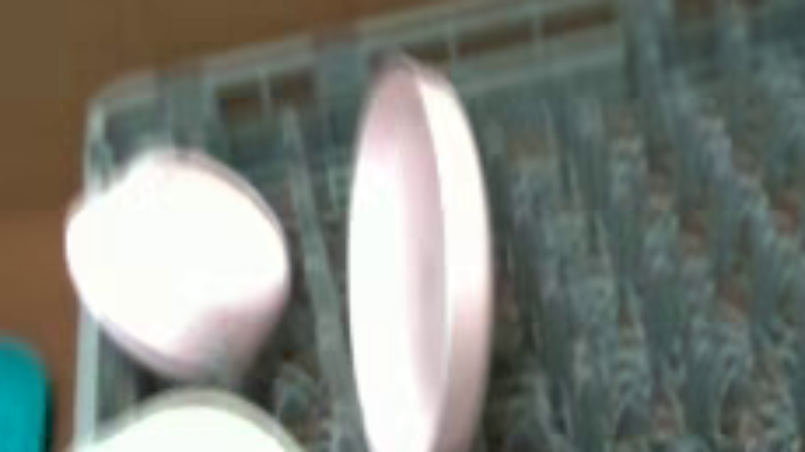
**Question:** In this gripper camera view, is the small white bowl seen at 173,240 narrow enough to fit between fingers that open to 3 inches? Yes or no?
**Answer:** no

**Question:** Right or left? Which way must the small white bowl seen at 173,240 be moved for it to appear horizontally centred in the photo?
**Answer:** right

